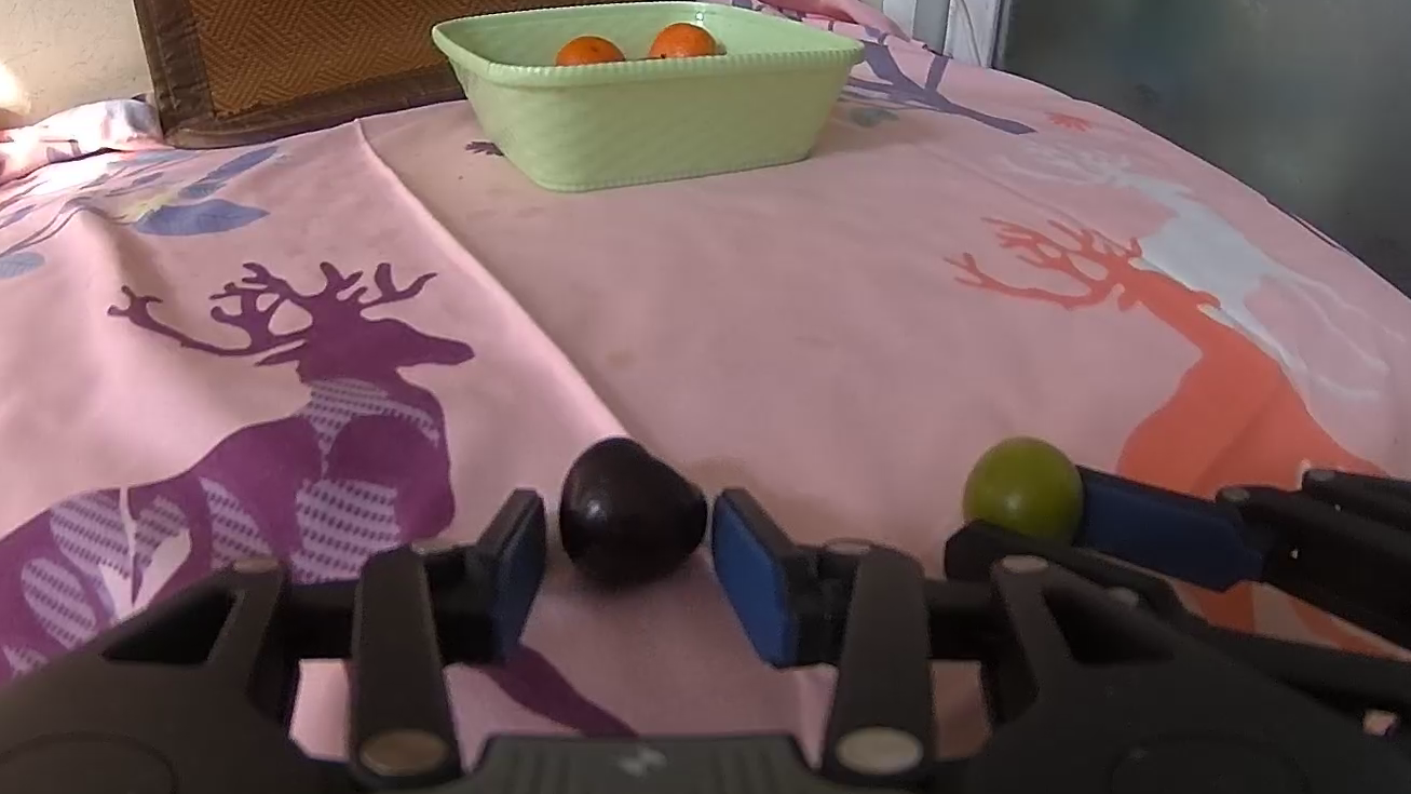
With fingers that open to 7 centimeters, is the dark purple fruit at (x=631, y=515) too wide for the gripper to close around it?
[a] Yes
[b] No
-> b
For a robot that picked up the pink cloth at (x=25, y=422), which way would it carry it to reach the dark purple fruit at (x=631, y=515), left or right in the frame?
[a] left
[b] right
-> b
